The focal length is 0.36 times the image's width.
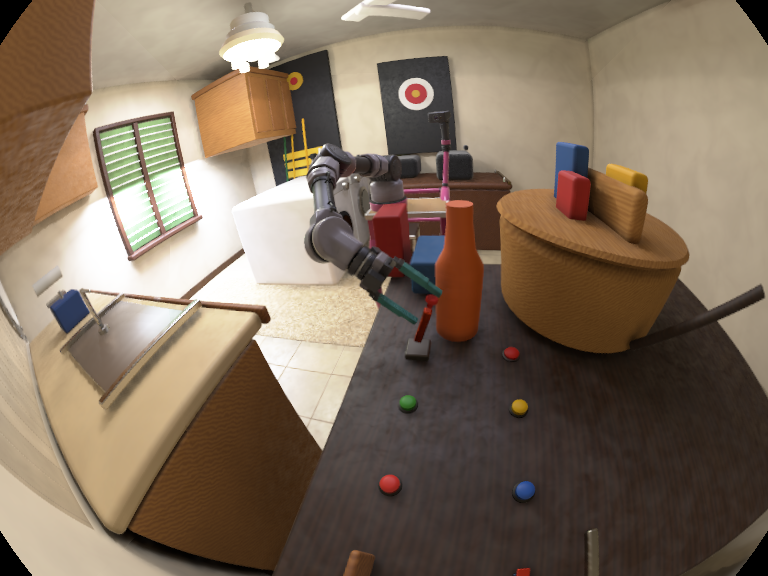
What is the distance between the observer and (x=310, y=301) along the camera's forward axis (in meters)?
2.496

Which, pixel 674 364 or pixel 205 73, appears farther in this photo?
pixel 205 73

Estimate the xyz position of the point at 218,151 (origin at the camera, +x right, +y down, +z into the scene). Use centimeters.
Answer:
(-210.1, -173.3, 273.5)

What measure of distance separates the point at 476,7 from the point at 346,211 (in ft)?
9.065

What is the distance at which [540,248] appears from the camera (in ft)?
1.607

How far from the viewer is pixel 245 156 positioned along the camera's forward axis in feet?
12.212

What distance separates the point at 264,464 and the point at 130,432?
0.468 meters

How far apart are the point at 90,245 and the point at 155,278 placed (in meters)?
0.939

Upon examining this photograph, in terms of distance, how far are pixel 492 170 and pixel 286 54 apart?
129.49 inches

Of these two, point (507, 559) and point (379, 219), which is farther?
point (379, 219)

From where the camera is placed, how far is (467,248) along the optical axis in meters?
0.534

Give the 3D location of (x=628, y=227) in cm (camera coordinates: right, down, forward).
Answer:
(48.9, -12.1, 38.4)

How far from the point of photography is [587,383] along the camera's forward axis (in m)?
0.456

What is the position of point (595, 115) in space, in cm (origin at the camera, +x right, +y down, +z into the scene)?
(276.9, -225.9, 231.2)

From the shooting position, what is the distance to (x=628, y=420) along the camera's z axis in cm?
34.8

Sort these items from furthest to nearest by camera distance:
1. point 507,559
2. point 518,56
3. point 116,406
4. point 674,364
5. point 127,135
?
point 518,56 → point 127,135 → point 116,406 → point 674,364 → point 507,559

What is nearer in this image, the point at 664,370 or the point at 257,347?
the point at 664,370

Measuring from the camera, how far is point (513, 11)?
160.2cm

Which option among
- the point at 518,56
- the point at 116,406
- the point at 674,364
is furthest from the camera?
the point at 518,56

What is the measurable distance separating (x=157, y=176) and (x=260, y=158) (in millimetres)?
1849

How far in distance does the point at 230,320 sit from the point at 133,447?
47.5cm

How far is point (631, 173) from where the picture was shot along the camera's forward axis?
0.359 m

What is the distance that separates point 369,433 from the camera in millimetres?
460
